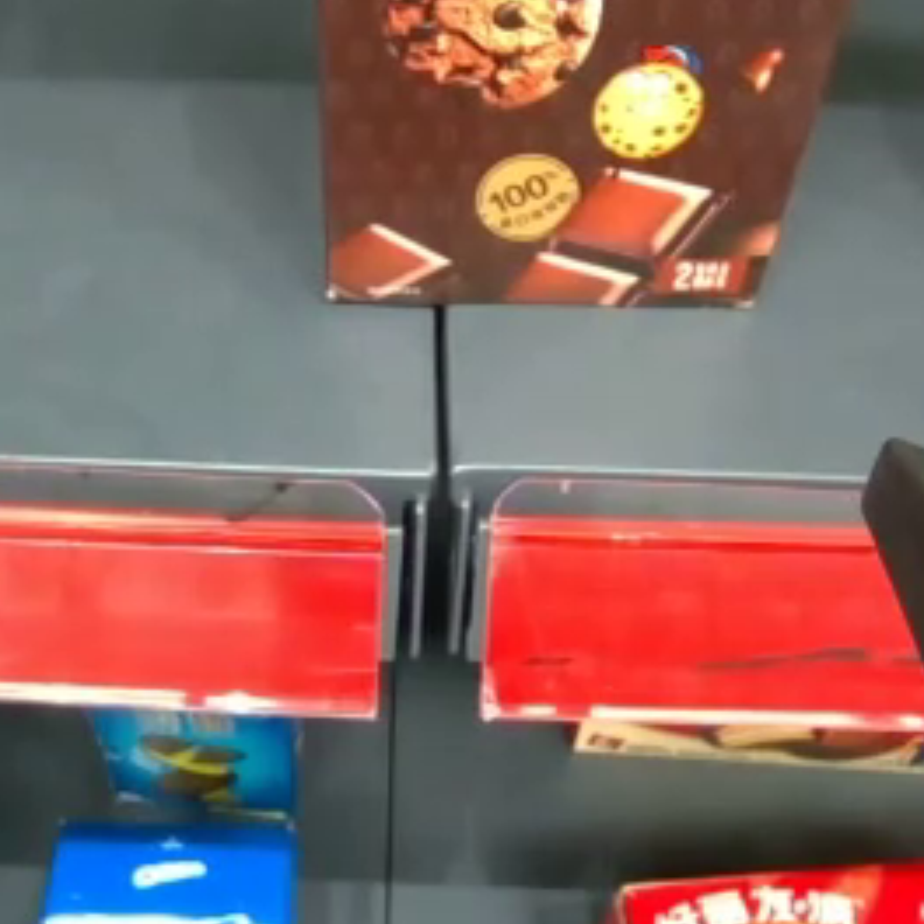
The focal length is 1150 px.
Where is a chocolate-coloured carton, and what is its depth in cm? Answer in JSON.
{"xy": [582, 22], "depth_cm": 20.4}
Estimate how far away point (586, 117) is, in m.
0.217
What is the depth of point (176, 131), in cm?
29.0
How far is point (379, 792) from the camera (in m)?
0.638
